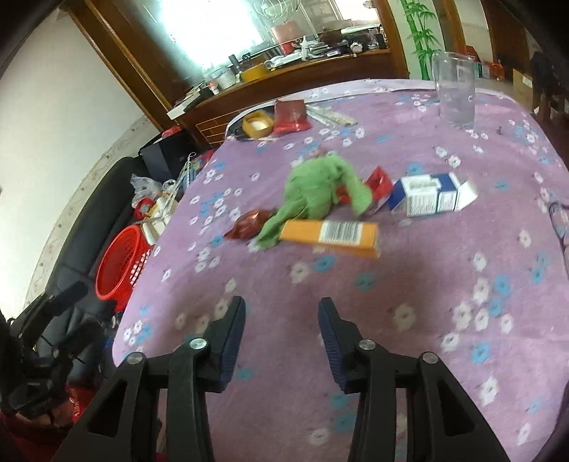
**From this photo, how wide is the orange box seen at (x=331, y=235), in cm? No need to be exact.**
3 cm.

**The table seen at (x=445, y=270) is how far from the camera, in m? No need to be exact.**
0.18 m.

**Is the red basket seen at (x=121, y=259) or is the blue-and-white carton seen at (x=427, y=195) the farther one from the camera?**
The red basket.

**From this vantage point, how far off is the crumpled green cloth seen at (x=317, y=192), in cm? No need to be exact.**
25 cm.

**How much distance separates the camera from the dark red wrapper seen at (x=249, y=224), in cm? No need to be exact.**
30 cm.

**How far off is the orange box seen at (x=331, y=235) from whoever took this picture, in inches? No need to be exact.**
8 in.

